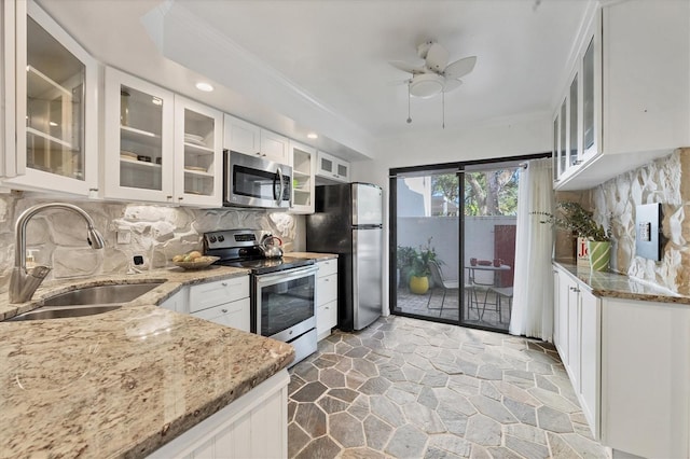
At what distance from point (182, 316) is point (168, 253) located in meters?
1.50

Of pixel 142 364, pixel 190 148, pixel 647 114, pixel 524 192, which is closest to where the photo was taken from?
pixel 142 364

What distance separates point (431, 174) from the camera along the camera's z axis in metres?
4.04

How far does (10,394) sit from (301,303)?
2.27 m

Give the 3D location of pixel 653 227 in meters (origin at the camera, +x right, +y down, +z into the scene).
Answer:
(1.85, -0.01, 1.75)

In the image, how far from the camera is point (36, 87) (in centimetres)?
131

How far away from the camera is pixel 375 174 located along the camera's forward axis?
14.0ft

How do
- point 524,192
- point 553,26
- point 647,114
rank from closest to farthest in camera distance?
point 647,114 → point 553,26 → point 524,192

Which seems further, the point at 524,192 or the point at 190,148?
the point at 524,192

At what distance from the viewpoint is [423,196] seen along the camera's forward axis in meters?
4.14

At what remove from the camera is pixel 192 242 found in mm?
2582

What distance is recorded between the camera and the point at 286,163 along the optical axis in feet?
10.2

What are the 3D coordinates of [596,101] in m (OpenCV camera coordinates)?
(1.38, -0.70, 1.60)

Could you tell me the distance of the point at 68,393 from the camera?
607 millimetres

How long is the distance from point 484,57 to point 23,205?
3165 millimetres

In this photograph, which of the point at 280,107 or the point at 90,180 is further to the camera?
the point at 280,107

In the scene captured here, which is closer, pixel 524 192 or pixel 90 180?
pixel 90 180

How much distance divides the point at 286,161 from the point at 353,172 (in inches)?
60.1

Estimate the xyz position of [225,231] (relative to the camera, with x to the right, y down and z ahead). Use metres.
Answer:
(-1.16, 0.02, 2.84)

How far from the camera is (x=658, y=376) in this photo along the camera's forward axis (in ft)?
4.91

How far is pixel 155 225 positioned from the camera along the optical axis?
233 centimetres

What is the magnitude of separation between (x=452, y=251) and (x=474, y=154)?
4.15ft

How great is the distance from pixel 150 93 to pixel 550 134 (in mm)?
3810
